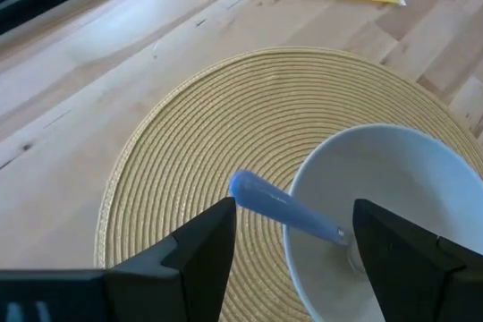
how far to the white ceramic bowl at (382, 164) from the fingertips
(Unit: centimeters) Round it. Return JSON.
=> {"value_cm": 17}
